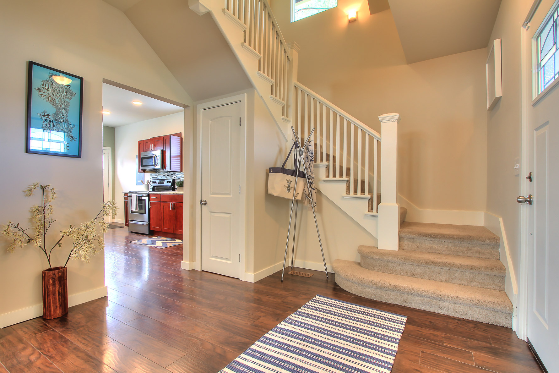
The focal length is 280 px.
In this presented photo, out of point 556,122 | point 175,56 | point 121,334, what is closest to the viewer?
point 556,122

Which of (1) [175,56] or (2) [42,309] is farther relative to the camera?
(1) [175,56]

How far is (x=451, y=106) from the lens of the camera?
11.3ft

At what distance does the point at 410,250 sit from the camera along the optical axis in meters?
2.75

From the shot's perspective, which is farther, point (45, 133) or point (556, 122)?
point (45, 133)

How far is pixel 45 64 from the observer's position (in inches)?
85.7

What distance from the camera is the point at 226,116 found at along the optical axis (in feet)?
10.5

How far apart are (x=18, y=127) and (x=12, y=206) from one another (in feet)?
1.90

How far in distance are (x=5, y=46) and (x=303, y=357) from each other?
9.59 feet

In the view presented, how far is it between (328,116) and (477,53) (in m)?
1.90

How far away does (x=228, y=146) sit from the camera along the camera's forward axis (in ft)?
10.4

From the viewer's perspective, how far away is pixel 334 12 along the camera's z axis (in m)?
4.34

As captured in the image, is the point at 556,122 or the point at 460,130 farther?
the point at 460,130

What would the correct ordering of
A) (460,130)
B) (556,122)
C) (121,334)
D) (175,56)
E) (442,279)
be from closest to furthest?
(556,122) → (121,334) → (442,279) → (175,56) → (460,130)

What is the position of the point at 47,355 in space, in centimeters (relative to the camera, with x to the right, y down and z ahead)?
(-136, 99, 162)

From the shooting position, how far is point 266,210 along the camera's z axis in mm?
3164

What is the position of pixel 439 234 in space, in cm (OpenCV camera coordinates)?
(153, 46, 263)

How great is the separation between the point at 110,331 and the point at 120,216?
22.1 feet

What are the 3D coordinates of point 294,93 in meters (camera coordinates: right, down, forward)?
(0.19, -1.19, 3.51)

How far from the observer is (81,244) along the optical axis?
86.2 inches

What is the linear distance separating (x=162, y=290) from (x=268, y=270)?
1.12 metres

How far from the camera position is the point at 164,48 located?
9.23 ft

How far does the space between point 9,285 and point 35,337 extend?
462 millimetres
